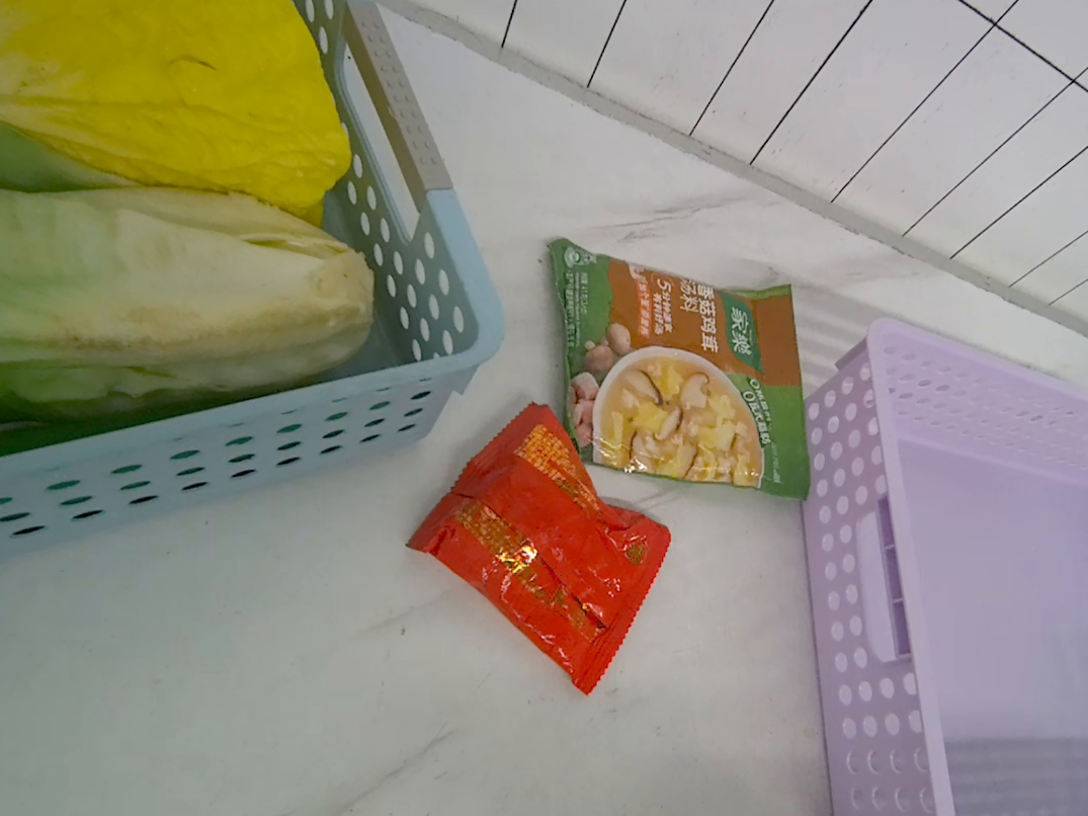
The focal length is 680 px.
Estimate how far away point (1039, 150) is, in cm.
48.4
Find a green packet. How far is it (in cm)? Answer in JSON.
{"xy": [683, 362], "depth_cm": 36.9}
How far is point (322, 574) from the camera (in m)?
0.268
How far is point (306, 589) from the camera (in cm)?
26.3
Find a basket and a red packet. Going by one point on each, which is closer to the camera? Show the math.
Basket: at (1048, 670), depth: about 45.4 cm
Red packet: at (562, 556), depth: about 29.4 cm
Comparison: 29.4 < 45.4
Closer to the camera: red packet
